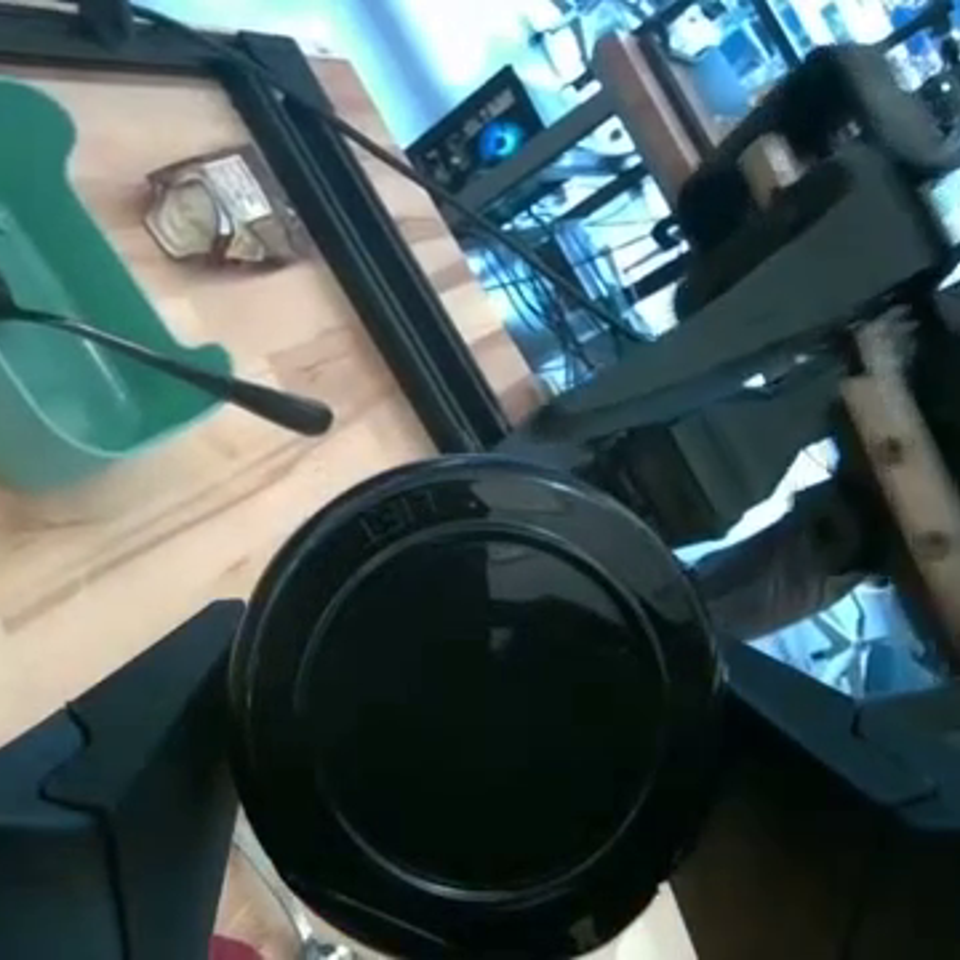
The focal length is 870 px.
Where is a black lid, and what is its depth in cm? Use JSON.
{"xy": [473, 678], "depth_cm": 7.7}
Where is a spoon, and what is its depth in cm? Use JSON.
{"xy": [284, 409], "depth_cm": 35.1}
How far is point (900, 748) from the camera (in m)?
0.067
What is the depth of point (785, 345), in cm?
16.4
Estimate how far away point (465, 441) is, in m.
0.567
